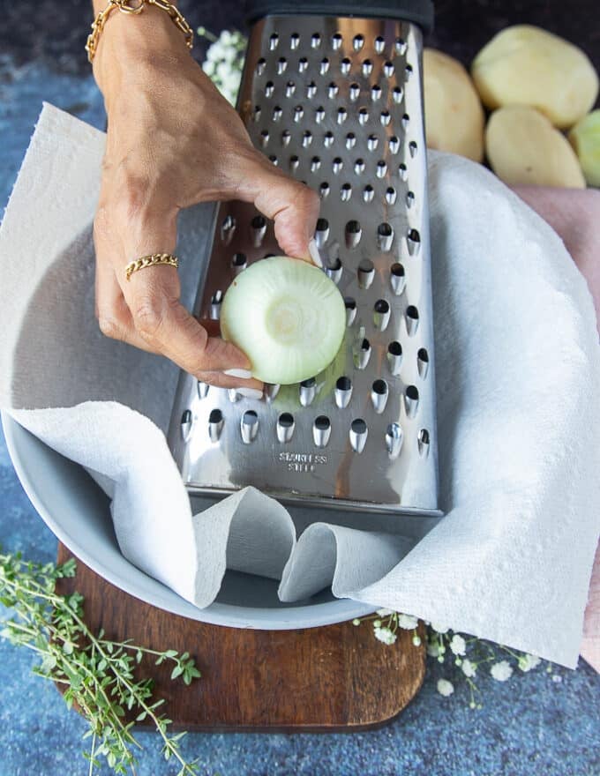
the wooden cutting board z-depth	63.0 centimeters
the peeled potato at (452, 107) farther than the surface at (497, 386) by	17.2 centimeters
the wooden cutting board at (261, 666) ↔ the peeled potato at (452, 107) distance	38.2 centimeters
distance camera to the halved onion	57.6 centimeters
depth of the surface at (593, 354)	59.4 centimeters
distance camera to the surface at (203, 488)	59.2 centimeters
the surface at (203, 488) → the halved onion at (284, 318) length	9.2 centimeters
